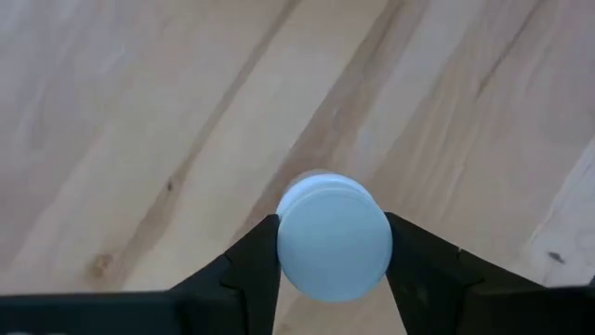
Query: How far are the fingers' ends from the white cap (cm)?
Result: Approx. 2.1 cm
